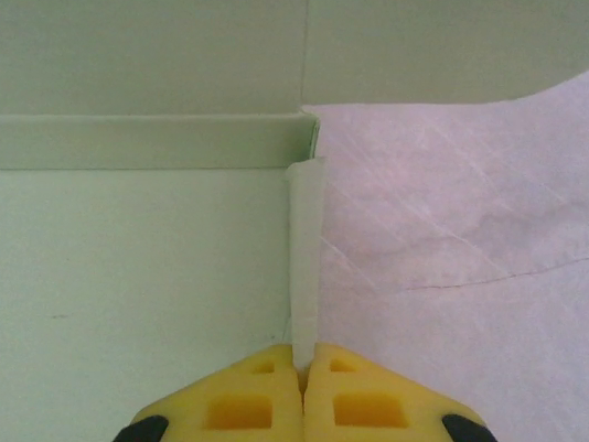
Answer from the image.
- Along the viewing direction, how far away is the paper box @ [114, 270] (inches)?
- Its depth is about 5 inches.
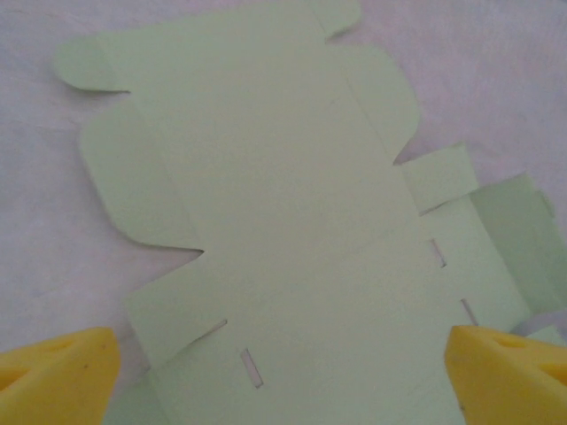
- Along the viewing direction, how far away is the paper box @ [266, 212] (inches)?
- Its depth is about 8 inches.
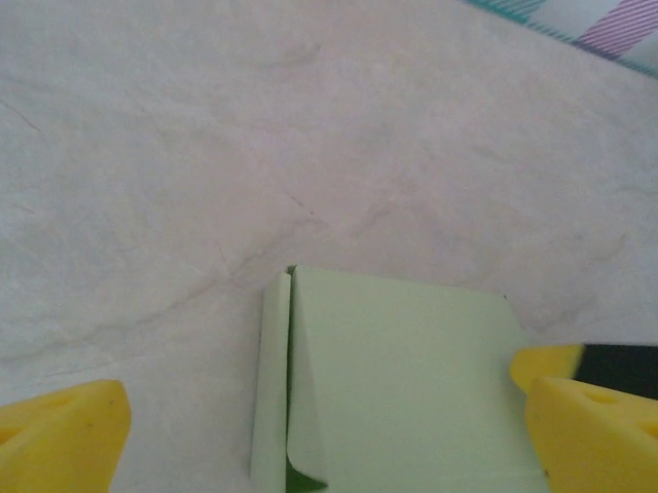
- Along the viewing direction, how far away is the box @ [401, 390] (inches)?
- Its depth is about 7 inches.
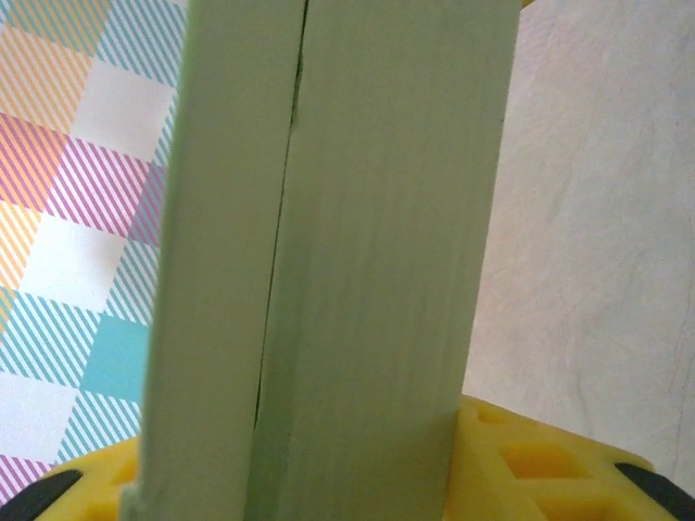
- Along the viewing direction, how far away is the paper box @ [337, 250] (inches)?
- Its depth is about 3 inches.
